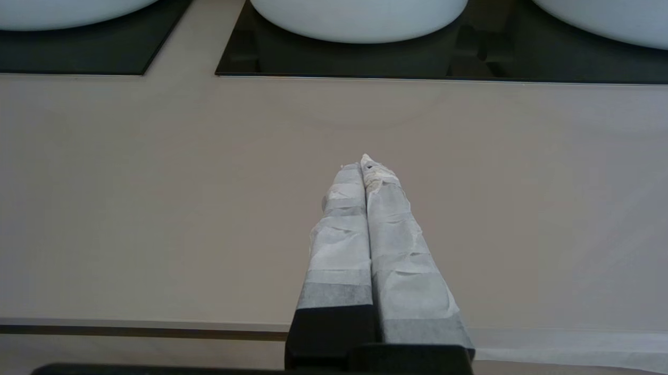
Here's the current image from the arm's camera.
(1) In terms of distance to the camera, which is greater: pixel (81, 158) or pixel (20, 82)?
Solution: pixel (20, 82)
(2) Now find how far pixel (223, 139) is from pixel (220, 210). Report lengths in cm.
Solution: 7.6 cm
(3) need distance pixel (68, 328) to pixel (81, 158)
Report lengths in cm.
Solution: 15.3 cm
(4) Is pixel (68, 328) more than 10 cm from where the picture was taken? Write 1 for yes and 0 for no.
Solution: 1
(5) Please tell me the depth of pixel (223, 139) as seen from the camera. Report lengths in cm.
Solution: 30.7 cm
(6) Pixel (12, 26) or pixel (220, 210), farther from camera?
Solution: pixel (12, 26)
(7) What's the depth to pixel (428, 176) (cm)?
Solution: 27.8 cm
